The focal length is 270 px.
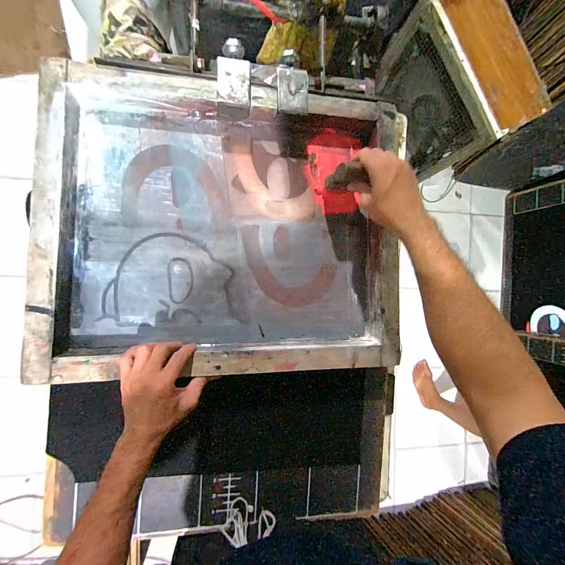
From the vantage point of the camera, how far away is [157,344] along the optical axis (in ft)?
1.280

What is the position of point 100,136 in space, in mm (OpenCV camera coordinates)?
(-301, -242, 448)

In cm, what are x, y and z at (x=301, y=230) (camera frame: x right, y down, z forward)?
(3.5, -9.5, 49.3)

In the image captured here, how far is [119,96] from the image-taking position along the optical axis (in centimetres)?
44.7

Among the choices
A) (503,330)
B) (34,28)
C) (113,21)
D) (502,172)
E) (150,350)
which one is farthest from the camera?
(502,172)

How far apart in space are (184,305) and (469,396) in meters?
0.423

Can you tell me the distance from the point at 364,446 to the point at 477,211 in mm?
1422

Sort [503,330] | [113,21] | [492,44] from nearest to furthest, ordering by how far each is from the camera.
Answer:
1. [503,330]
2. [113,21]
3. [492,44]

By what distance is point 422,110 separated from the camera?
44.44 inches

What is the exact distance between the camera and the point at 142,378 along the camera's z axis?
0.364 meters

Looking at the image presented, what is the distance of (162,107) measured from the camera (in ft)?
1.521

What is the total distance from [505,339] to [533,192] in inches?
59.86

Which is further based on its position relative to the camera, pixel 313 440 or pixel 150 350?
pixel 313 440

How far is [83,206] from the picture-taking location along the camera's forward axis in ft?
1.423

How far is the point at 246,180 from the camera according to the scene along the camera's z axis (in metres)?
0.484

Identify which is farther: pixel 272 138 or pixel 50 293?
pixel 272 138

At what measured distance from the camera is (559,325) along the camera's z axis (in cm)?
120.1

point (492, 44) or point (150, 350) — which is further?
point (492, 44)

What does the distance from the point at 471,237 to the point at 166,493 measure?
1657 millimetres

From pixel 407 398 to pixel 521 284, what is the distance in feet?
2.633

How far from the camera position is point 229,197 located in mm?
479

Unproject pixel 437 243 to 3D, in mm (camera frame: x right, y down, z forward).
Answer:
(195, -49, 341)

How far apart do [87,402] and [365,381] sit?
0.517m
